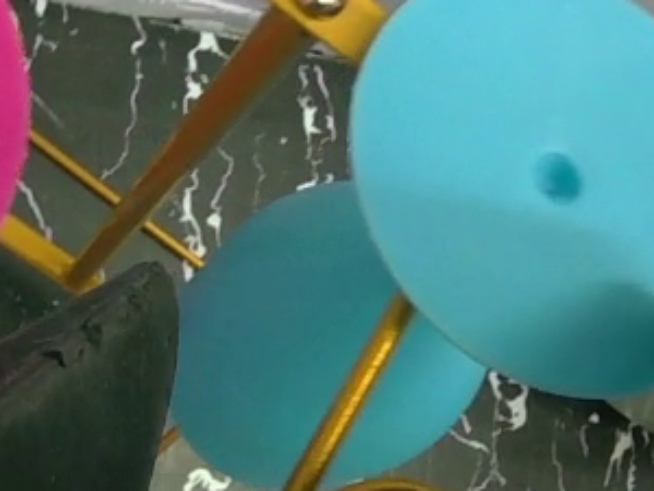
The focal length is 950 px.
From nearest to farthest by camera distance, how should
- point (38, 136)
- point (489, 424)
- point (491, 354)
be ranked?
point (491, 354)
point (38, 136)
point (489, 424)

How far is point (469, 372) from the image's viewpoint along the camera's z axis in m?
0.235

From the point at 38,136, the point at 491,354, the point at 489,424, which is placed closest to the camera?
the point at 491,354

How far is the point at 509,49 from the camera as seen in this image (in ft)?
0.498

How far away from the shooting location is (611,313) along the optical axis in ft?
0.474

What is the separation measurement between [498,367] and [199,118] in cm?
9.8

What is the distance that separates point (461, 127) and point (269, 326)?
0.317ft

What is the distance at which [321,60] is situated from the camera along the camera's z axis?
1.749 ft

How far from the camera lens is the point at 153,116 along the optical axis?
488 mm

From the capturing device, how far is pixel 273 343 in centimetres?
22.7

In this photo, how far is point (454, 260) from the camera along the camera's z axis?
0.458 feet

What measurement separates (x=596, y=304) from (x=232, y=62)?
82mm

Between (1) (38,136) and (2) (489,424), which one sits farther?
(2) (489,424)

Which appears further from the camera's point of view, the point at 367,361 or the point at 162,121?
the point at 162,121

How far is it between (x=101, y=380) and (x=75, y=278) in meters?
0.288

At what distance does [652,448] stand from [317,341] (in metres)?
0.425

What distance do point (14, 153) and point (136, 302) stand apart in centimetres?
2.5

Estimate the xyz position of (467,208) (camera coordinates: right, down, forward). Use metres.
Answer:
(0.022, -0.006, 0.143)

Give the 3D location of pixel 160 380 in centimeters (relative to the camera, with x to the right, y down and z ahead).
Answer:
(-2.4, 2.0, 14.4)

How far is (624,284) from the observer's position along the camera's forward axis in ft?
0.482

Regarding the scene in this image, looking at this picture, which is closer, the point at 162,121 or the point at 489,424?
the point at 162,121

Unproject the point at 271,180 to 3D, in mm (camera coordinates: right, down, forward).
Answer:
(-28, -35, 508)

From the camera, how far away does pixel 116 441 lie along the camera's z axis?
126 mm
